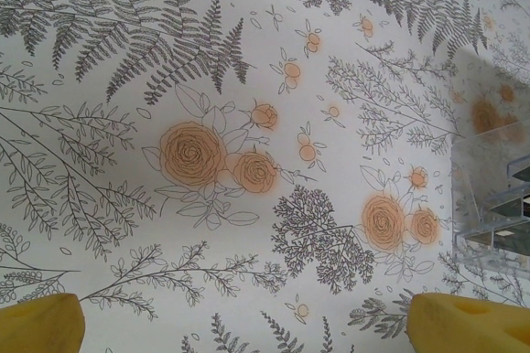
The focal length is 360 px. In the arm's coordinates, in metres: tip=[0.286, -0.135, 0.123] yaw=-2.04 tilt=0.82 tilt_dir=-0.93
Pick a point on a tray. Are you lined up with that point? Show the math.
Tray: at (496, 195)
Going straight down, the gripper lands at: (168, 290)
Error right in the image ~ 0.230 m
Error up in the image ~ 0.062 m
Image right, in the arm's axes = (cos(yaw), sin(yaw)) = (cos(-2.04), sin(-2.04)) = (-0.452, -0.892)
Image up, in the arm's axes = (-sin(yaw), cos(yaw)) = (0.892, -0.452)
Move = error right * image right + error up * image up = 0.230 * (-0.452, -0.892) + 0.062 * (0.892, -0.452) = (-0.049, -0.233) m
Goal = tip + move = (0.286, -0.135) + (-0.049, -0.233) = (0.237, -0.368) m
Distance to move = sqrt((-0.049)**2 + (-0.233)**2) = 0.238 m
Lined up (within 0.02 m)? 0.238 >= 0.02, so no
